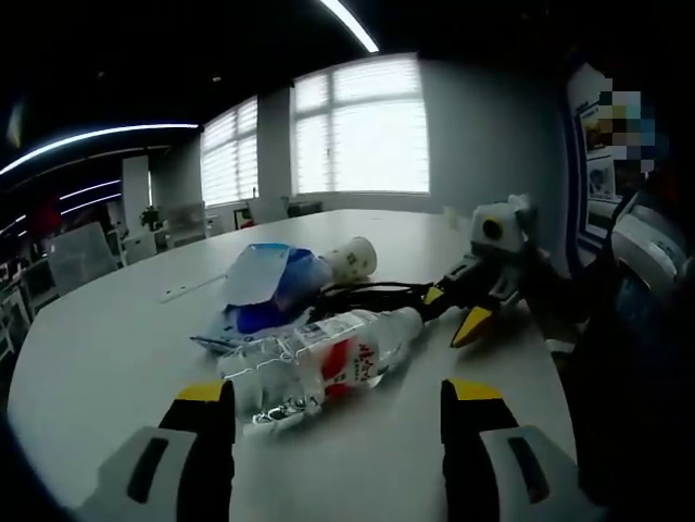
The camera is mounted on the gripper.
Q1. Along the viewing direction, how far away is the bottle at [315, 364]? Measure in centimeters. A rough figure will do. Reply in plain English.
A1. The camera is separated from the bottle at [315, 364] by 14 cm.

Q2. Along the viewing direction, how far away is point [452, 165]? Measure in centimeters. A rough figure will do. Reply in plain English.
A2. The camera is separated from point [452, 165] by 196 cm.

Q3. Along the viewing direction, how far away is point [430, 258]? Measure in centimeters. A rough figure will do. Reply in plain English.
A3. The camera is separated from point [430, 258] by 52 cm.

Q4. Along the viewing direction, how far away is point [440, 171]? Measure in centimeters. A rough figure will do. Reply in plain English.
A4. The camera is separated from point [440, 171] by 205 cm.

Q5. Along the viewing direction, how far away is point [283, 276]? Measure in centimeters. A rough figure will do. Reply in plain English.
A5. The camera is separated from point [283, 276] by 26 cm.

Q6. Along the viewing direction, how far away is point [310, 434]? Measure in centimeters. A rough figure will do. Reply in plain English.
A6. The camera is separated from point [310, 434] by 13 cm.

